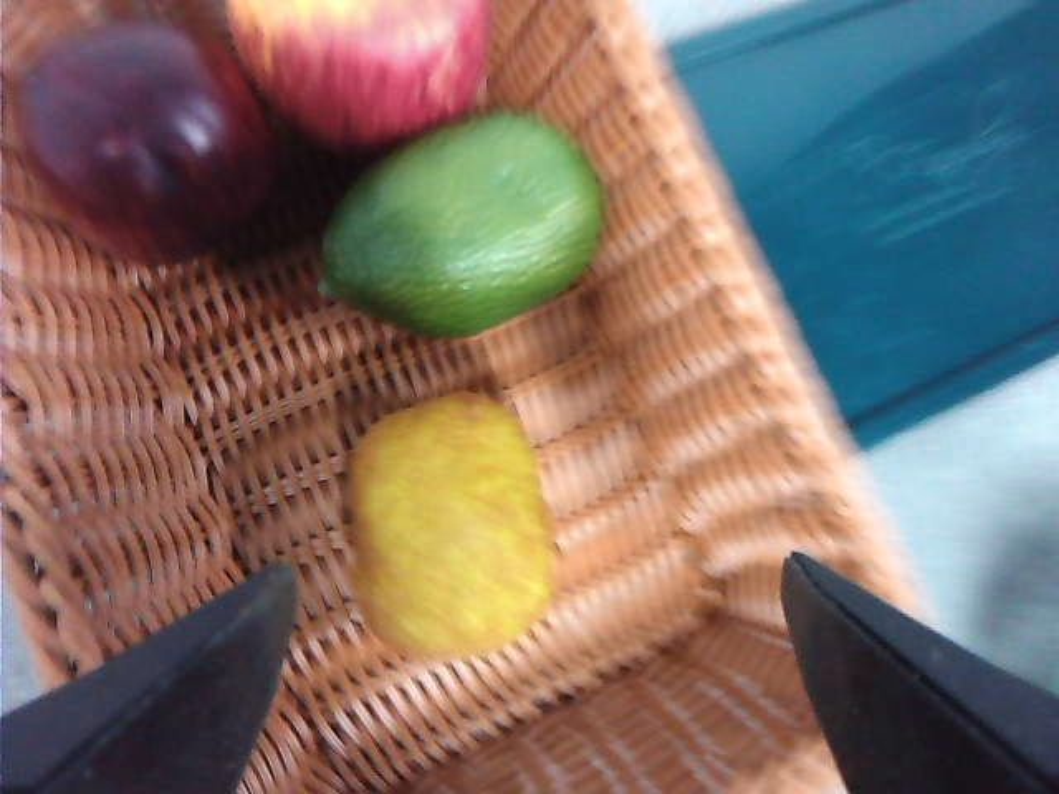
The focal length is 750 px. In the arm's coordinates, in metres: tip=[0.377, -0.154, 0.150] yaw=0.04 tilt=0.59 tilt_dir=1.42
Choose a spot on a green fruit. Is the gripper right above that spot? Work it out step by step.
Green fruit: pixel (465, 224)
Where the gripper would land: (513, 575)
Gap right in the picture ≈ -0.013 m
Gap up in the picture ≈ 0.091 m
Picture right, in the arm's axes = (cos(yaw), sin(yaw)) = (cos(0.04), sin(0.04)) = (0.999, 0.040)
Picture up, in the arm's axes = (-sin(yaw), cos(yaw)) = (-0.040, 0.999)
Move = gap right × picture right + gap up × picture up = -0.013 × (0.999, 0.040) + 0.091 × (-0.040, 0.999) = (-0.017, 0.090) m
Target = tip + move = (0.377, -0.154) + (-0.017, 0.090) = (0.360, -0.064) m
Distance to move = √((-0.017)² + 0.090²) = 0.092 m
Lined up (within 0.02 m)? 0.092 ≥ 0.02, so no
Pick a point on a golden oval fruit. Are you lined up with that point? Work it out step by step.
Golden oval fruit: pixel (452, 523)
Where the gripper would land: (513, 575)
Gap right in the picture ≈ -0.016 m
Gap up in the picture ≈ 0.013 m
Picture right, in the arm's axes = (cos(yaw), sin(yaw)) = (cos(0.04), sin(0.04)) = (0.999, 0.040)
Picture up, in the arm's axes = (-sin(yaw), cos(yaw)) = (-0.040, 0.999)
Move = gap right × picture right + gap up × picture up = -0.016 × (0.999, 0.040) + 0.013 × (-0.040, 0.999) = (-0.017, 0.012) m
Target = tip + move = (0.377, -0.154) + (-0.017, 0.012) = (0.360, -0.142) m
Distance to move = √((-0.017)² + 0.012²) = 0.021 m
Lined up (within 0.02 m)? 0.021 ≥ 0.02, so no
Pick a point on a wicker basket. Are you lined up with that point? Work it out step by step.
Wicker basket: pixel (664, 416)
Where the gripper would land: (513, 575)
Gap right in the picture ≈ 0.051 m
Gap up in the picture ≈ 0.048 m
Picture right, in the arm's axes = (cos(yaw), sin(yaw)) = (cos(0.04), sin(0.04)) = (0.999, 0.040)
Picture up, in the arm's axes = (-sin(yaw), cos(yaw)) = (-0.040, 0.999)
Move = gap right × picture right + gap up × picture up = 0.051 × (0.999, 0.040) + 0.048 × (-0.040, 0.999) = (0.049, 0.050) m
Target = tip + move = (0.377, -0.154) + (0.049, 0.050) = (0.426, -0.104) m
Distance to move = √(0.049² + 0.050²) = 0.070 m
Lined up (within 0.02 m)? 0.070 ≥ 0.02, so no
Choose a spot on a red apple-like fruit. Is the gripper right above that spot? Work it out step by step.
Red apple-like fruit: pixel (358, 58)
Where the gripper would land: (513, 575)
Gap right in the picture ≈ -0.041 m
Gap up in the picture ≈ 0.126 m
Picture right, in the arm's axes = (cos(yaw), sin(yaw)) = (cos(0.04), sin(0.04)) = (0.999, 0.040)
Picture up, in the arm's axes = (-sin(yaw), cos(yaw)) = (-0.040, 0.999)
Move = gap right × picture right + gap up × picture up = -0.041 × (0.999, 0.040) + 0.126 × (-0.040, 0.999) = (-0.046, 0.124) m
Target = tip + move = (0.377, -0.154) + (-0.046, 0.124) = (0.331, -0.030) m
Distance to move = √((-0.046)² + 0.124²) = 0.132 m
Lined up (within 0.02 m)? 0.132 ≥ 0.02, so no
